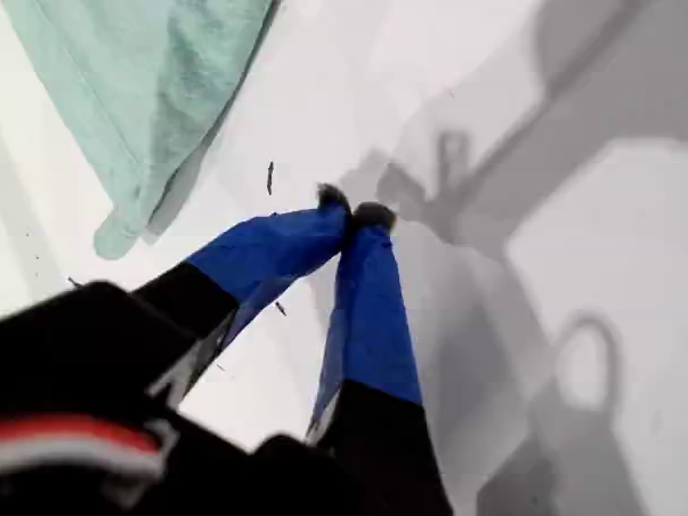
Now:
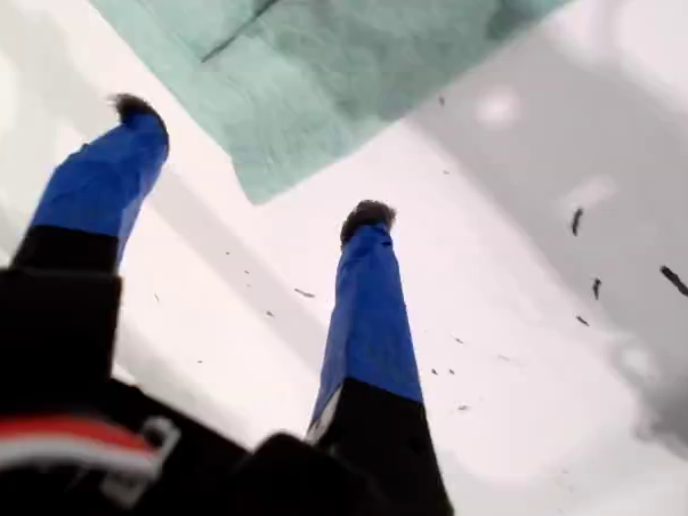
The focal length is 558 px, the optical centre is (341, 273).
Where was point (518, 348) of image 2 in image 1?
[213, 379]
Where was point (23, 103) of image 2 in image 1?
out of view
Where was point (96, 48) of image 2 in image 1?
out of view
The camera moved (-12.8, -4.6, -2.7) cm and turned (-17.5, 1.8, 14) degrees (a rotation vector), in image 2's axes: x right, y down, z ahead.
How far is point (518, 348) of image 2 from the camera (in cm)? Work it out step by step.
Match in image 1: (213, 379)
Lens distortion: small
Corrected for the turn = (213, 379) rotated by (17.5, -1.8, -14) degrees = (206, 239)
Parallax in x = 206 - 518 = -312 px
Pixels from centre = 206 - 341 = -135 px
Depth = (focal length * move right - pixels from centre * move ahead) / parallax = (558 * (-12.8) - (-135) * (-2.7)) / (-312) = (-7142.4 - 364.5) / (-312) = -7506.9 / (-312) = 24.1 cm
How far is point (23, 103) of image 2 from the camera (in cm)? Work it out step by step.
Match in image 1: out of view, so can't triangulate
Estimated depth ~ 29.9 cm
